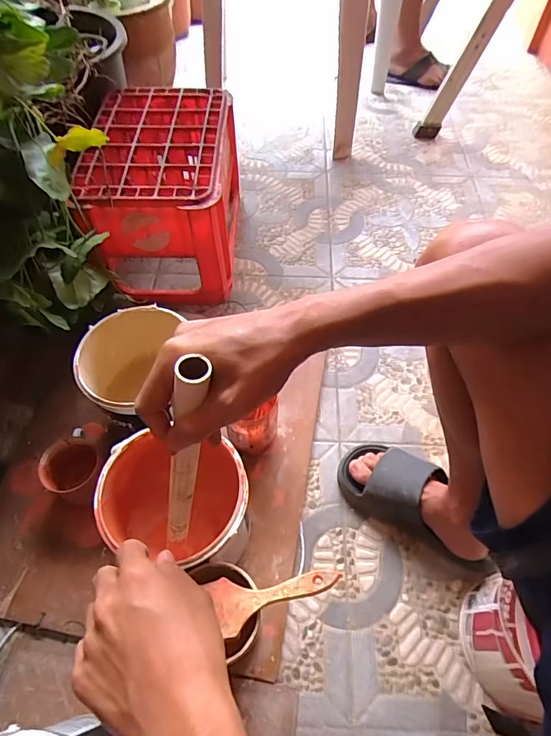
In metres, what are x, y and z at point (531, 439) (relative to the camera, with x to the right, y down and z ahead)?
(0.258, 0.072, 0.445)

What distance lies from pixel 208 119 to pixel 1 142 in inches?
15.78

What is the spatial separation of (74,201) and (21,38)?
0.225 m

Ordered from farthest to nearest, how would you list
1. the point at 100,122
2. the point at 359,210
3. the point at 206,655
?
1. the point at 359,210
2. the point at 100,122
3. the point at 206,655

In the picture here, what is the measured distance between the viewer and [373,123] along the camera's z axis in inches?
52.79

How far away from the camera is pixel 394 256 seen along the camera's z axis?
3.352 ft

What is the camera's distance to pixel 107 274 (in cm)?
82.0

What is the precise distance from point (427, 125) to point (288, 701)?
1398mm

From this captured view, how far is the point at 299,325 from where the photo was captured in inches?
11.23

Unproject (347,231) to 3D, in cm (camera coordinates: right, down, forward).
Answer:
(17.6, -33.2, 107.1)

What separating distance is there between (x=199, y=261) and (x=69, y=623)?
2.065 feet

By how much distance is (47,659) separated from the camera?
0.596 metres

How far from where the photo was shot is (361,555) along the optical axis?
0.679m

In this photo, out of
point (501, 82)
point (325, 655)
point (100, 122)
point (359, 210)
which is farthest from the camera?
point (501, 82)

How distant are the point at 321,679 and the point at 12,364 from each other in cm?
90.5

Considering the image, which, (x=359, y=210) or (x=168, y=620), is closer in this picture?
(x=168, y=620)

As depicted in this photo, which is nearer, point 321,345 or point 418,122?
point 321,345

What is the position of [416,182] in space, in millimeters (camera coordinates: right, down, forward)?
(376, -493, 1172)

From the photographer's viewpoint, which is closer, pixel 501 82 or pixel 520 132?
pixel 520 132

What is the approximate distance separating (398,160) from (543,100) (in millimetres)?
615

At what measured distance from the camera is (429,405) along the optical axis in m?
0.818

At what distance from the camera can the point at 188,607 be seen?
273 mm

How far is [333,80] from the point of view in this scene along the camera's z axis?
1453 mm
